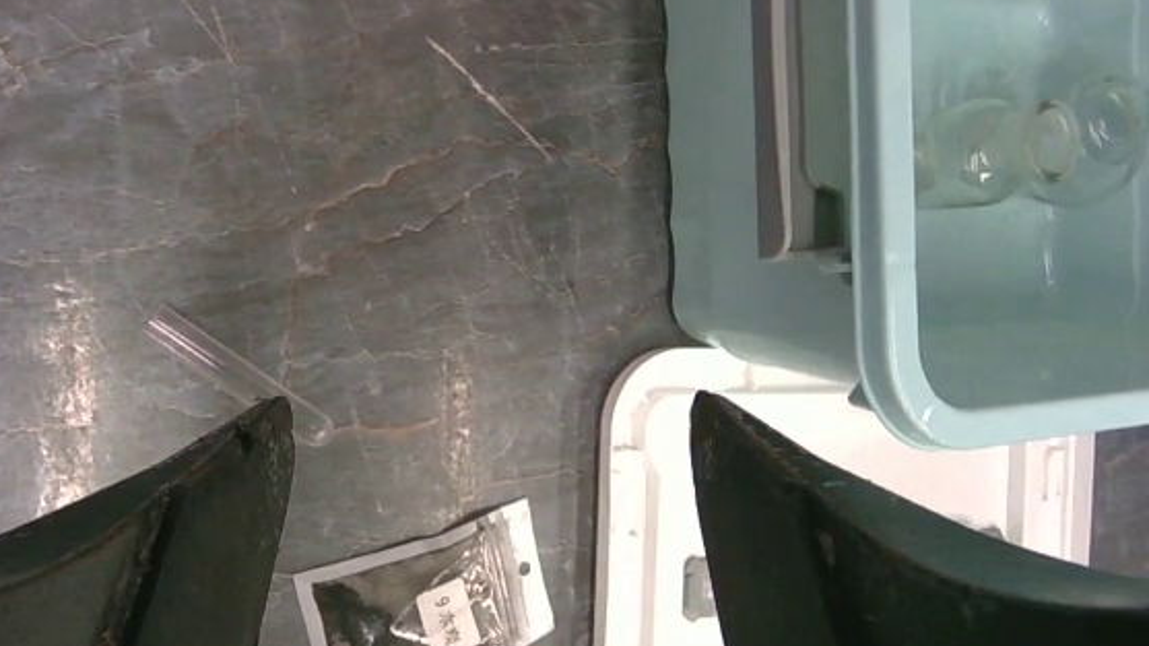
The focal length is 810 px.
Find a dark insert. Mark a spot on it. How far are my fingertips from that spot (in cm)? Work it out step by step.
Where the fingertips would meet: at (490, 423), depth: about 14.9 cm
Dark insert: at (362, 632), depth: about 30.9 cm
Forward = object depth - fingertip depth = 30.9 - 14.9 = 16.0 cm
Right of the fingertips: about -5.1 cm
Down from the fingertips: about 10.2 cm
Distance = sqrt(forward^2 + right^2 + down^2) = sqrt(16.0^2 + (-5.1)^2 + 10.2^2) = 19.6 cm
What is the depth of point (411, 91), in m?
0.313
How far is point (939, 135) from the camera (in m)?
0.356
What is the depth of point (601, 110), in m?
0.342
